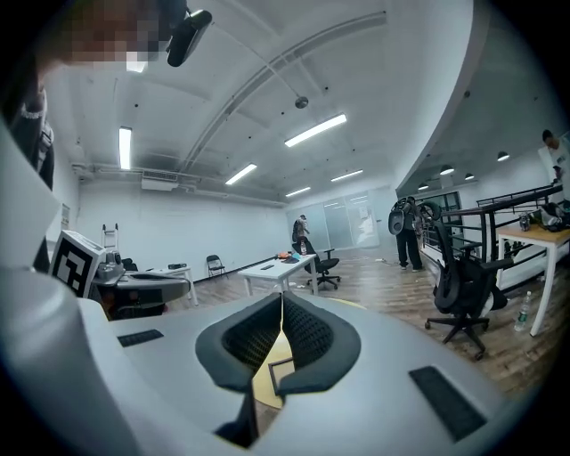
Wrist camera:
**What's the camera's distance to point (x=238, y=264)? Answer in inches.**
approx. 192.9 inches

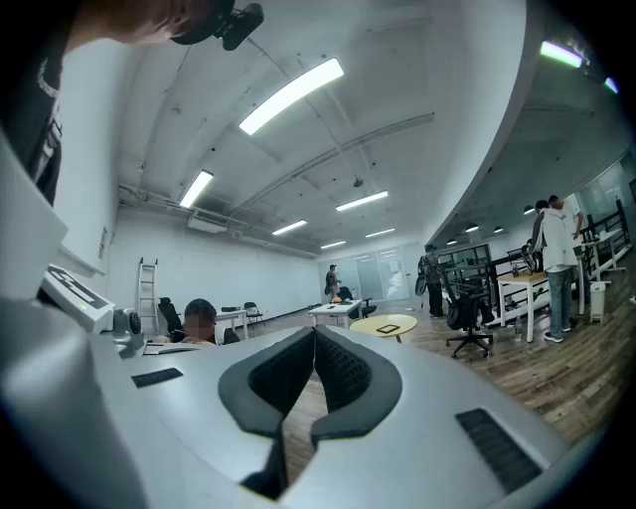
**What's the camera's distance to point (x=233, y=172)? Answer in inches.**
approx. 104.6 inches

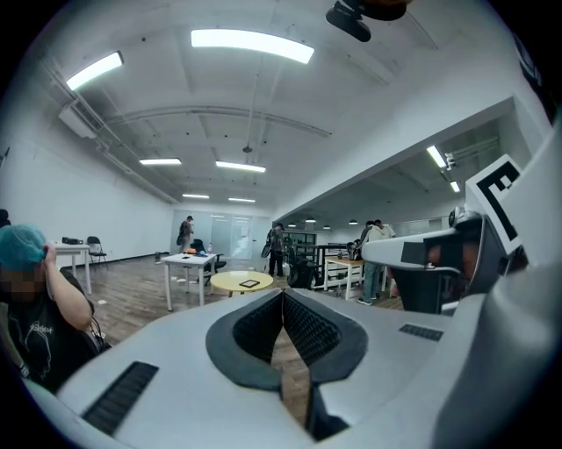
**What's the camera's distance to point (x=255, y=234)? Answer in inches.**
approx. 264.5 inches

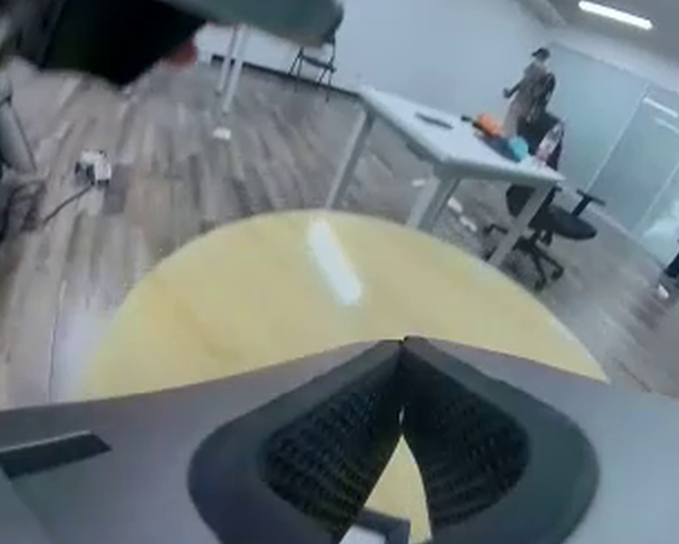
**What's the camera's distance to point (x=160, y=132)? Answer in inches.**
approx. 75.9 inches

